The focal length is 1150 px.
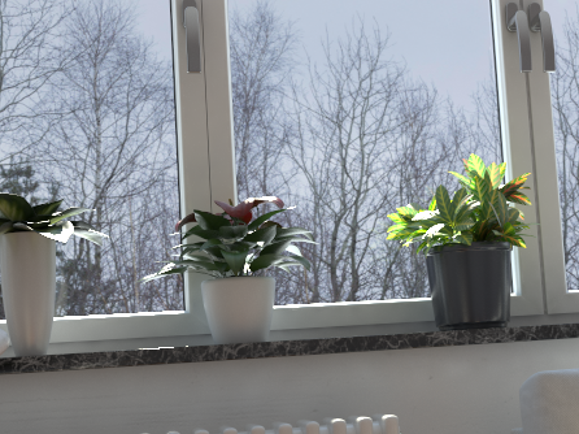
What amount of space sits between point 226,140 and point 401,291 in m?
0.52

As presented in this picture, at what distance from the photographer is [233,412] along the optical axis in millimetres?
2293

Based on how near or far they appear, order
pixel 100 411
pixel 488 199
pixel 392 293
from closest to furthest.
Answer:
pixel 100 411 < pixel 488 199 < pixel 392 293

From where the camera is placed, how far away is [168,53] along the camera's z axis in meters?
2.64

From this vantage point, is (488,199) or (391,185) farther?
(391,185)

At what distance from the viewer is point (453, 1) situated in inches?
108

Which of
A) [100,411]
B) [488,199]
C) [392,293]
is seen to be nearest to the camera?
[100,411]

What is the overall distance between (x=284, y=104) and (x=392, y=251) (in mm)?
417

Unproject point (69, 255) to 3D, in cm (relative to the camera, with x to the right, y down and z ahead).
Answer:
(-47, 8, 255)

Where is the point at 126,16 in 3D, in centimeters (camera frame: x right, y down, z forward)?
(-36, -45, 264)

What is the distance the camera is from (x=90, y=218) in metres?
2.57

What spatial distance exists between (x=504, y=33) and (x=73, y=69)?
99 cm

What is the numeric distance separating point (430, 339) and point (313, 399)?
0.27 m

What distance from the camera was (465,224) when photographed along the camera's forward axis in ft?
7.72

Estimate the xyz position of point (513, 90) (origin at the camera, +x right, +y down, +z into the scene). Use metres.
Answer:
(0.53, -0.30, 2.70)

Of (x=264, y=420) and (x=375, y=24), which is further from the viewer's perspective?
(x=375, y=24)

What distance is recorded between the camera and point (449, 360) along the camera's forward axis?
2364 millimetres

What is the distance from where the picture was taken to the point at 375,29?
8.90ft

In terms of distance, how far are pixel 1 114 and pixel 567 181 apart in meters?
1.30

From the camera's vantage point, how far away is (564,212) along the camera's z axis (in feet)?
8.89

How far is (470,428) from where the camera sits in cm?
235

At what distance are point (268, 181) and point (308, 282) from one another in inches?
9.7
